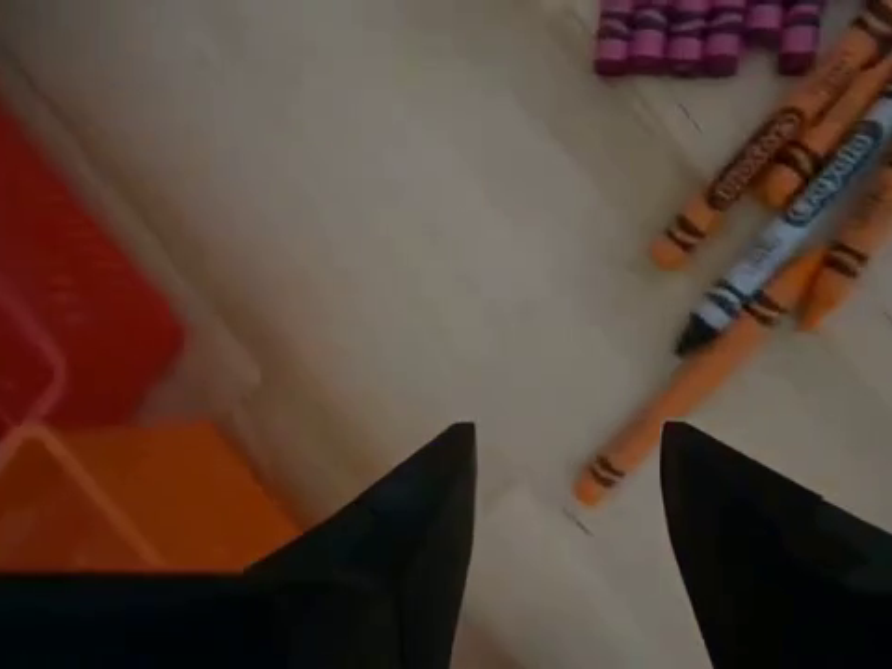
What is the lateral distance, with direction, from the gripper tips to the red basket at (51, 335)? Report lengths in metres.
left: 0.128
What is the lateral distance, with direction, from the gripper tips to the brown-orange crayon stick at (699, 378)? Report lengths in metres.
right: 0.038
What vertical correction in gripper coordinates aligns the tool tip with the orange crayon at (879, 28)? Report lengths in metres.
up: 0.073
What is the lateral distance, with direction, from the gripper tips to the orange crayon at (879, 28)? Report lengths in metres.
right: 0.071
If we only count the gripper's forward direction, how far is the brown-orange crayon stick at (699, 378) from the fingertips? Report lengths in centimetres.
5.0
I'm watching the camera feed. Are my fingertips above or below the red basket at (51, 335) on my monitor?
below
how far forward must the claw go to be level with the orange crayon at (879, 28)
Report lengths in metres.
0.054
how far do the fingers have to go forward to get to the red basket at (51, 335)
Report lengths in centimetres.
4.7
